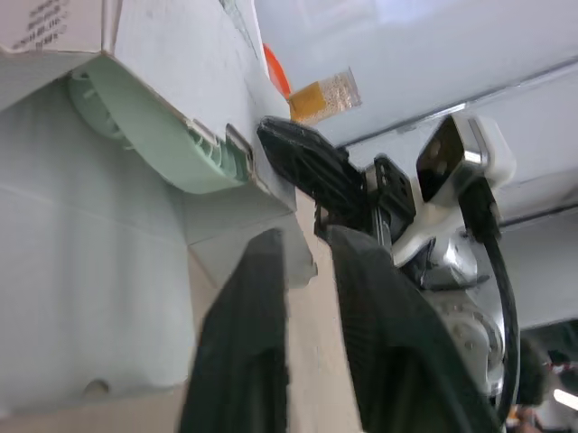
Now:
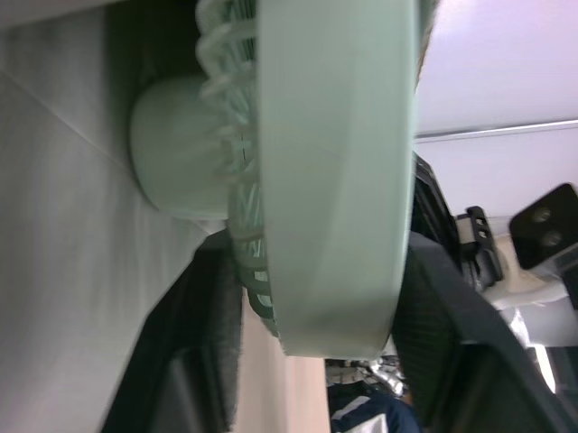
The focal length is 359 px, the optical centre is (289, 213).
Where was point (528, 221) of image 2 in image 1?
[428, 157]
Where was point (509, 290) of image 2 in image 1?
[424, 222]
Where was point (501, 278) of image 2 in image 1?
[415, 214]
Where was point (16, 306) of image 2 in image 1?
out of view
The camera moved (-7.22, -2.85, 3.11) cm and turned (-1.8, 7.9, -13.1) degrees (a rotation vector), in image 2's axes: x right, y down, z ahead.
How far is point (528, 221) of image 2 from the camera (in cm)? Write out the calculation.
In image 1: (428, 157)
Lens distortion: small
Without the rotation = (428, 157) rotated by (1.8, -7.9, 13.1) degrees = (384, 174)
Parallax in x = 384 − 528 = -144 px
Pixels from centre = 384 − 289 = 95 px
Depth = (focal length × move right − pixels from centre × move ahead) / parallax = (359 × (-7.22) − 95 × 3.11) / (-144) = (-2591.98 − 295.45) / (-144) = -2887.43 / (-144) = 20.1 cm
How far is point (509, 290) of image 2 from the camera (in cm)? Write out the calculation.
In image 1: (424, 222)
Lens distortion: small
Without the rotation = (424, 222) rotated by (1.8, -7.9, 13.1) degrees = (366, 234)
Parallax in x = 366 − 509 = -143 px
Pixels from centre = 366 − 289 = 77 px
Depth = (focal length × move right − pixels from centre × move ahead) / parallax = (359 × (-7.22) − 77 × 3.11) / (-143) = (-2591.98 − 239.47) / (-143) = -2831.45 / (-143) = 19.8 cm
